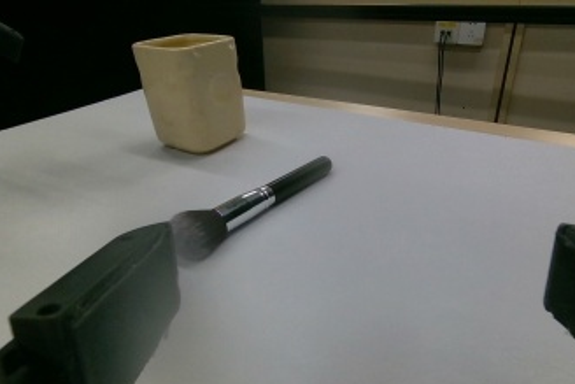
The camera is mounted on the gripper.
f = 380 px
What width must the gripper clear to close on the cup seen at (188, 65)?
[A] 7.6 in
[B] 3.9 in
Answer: [B]
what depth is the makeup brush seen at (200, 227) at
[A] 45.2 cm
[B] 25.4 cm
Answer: [B]
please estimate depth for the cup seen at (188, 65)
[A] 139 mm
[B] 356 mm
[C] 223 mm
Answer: [B]
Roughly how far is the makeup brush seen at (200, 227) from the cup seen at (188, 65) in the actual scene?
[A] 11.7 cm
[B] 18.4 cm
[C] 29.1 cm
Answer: [B]
